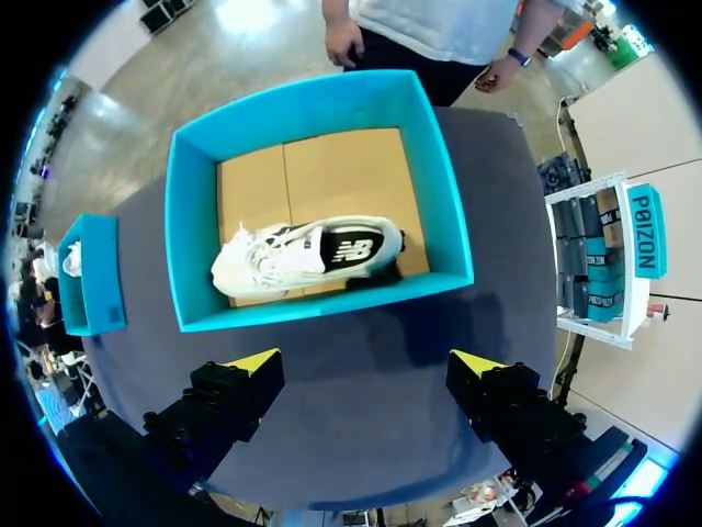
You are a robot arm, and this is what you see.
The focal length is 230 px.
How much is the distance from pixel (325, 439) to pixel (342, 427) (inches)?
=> approximately 2 inches
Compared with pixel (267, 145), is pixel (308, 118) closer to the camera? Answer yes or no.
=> yes
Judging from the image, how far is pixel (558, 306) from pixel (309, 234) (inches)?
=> approximately 63 inches
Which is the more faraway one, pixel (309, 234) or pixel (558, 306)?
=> pixel (558, 306)
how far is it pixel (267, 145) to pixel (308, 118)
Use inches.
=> approximately 4 inches
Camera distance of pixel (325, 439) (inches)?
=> approximately 15 inches
